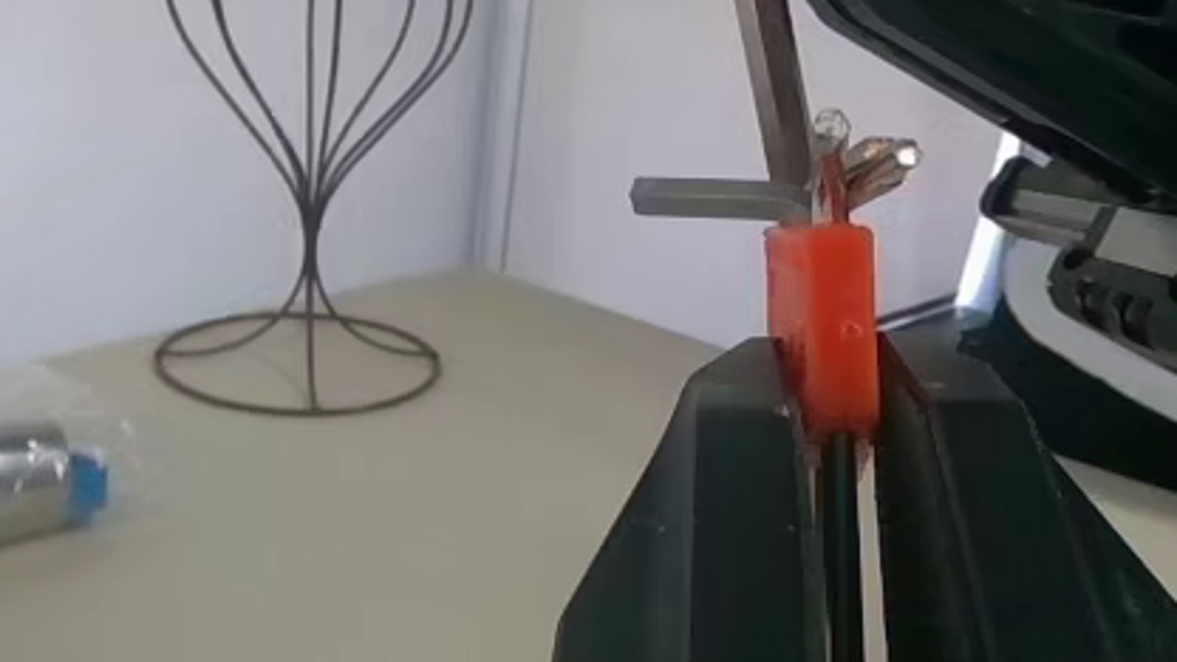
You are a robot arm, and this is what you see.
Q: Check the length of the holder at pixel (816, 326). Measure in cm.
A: 1.7
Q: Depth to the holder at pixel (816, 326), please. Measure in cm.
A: 9.1
